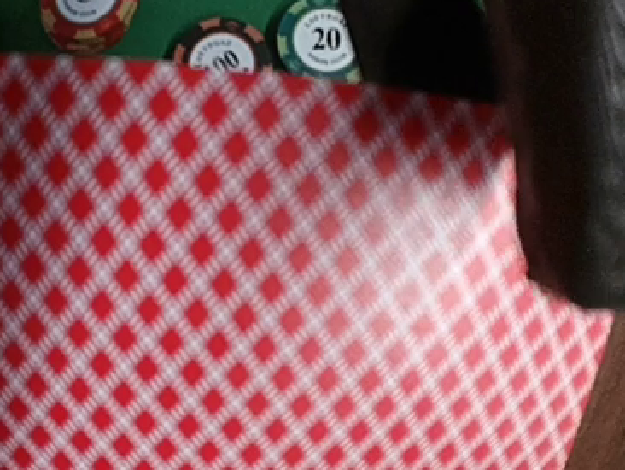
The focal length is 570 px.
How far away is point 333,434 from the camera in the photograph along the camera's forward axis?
0.175ft

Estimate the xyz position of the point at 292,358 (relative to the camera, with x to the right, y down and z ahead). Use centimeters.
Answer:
(-0.2, 1.1, 5.1)

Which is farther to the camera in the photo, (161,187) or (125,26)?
(125,26)

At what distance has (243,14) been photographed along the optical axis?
0.748 feet

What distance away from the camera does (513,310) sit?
2.14 inches

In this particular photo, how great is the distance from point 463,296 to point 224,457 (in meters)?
0.027

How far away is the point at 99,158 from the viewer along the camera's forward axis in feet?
0.142

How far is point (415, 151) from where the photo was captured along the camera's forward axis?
48mm

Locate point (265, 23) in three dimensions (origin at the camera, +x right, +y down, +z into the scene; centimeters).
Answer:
(-1.8, -8.9, 22.9)

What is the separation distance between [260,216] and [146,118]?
0.012 m

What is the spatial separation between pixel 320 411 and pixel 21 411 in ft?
0.094

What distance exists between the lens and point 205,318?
0.049 metres

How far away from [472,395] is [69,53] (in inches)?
8.65

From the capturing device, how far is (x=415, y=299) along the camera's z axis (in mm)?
52

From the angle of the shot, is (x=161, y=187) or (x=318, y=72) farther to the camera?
(x=318, y=72)

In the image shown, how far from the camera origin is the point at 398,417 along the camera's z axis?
54 millimetres

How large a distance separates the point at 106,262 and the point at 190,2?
0.208 m

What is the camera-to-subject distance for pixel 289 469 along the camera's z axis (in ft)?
0.174

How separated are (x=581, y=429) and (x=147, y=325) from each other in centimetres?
27.7

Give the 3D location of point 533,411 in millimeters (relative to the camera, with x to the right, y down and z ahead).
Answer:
(24, 19, 57)

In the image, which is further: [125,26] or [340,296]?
[125,26]
